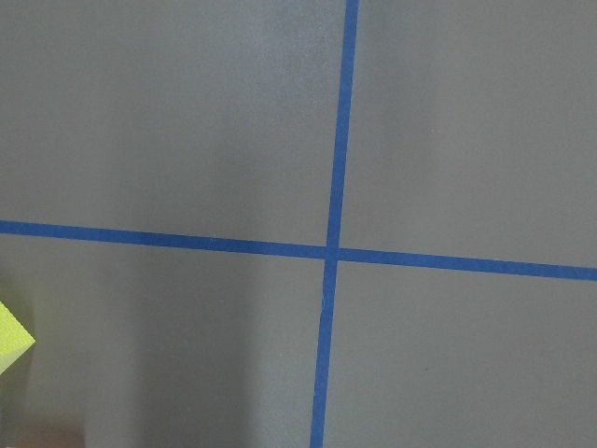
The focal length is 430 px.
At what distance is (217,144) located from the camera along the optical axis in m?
0.339

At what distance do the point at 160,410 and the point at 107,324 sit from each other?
3.07 inches

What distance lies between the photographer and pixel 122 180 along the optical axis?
0.337m

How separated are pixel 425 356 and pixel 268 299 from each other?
0.429ft

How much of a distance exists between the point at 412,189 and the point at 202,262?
0.572 feet

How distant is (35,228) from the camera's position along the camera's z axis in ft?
1.101

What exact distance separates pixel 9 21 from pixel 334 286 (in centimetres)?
33.2

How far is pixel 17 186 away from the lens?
13.24 inches

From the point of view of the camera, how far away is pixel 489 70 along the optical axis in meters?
0.342

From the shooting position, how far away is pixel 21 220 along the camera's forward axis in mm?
336

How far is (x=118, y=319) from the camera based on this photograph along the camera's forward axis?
0.334 metres

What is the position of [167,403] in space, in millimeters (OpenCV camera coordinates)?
(-101, 140, 332)

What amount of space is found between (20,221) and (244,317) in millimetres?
191

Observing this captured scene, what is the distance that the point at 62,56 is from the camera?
0.340m

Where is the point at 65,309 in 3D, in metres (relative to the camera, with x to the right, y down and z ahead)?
(-0.181, 0.068, 0.334)

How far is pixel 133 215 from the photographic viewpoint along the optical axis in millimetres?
337

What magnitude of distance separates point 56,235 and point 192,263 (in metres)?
0.109

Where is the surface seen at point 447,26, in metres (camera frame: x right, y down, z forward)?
(0.119, -0.156, 0.343)
